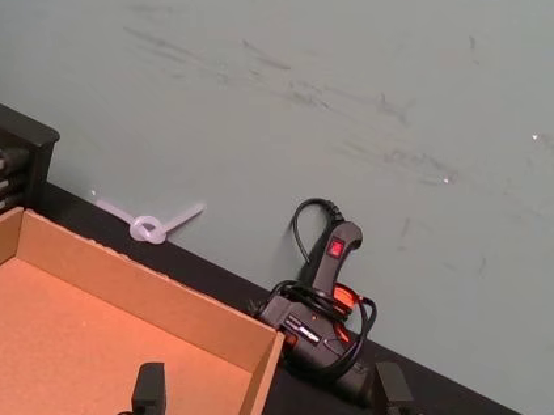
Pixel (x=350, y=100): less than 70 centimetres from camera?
Yes.
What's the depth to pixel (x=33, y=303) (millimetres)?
326 millimetres.
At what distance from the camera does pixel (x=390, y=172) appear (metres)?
0.378 metres.
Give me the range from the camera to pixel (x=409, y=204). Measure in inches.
15.1 inches.
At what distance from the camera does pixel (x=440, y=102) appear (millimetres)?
355 millimetres.
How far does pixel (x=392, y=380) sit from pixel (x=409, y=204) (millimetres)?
230 millimetres.
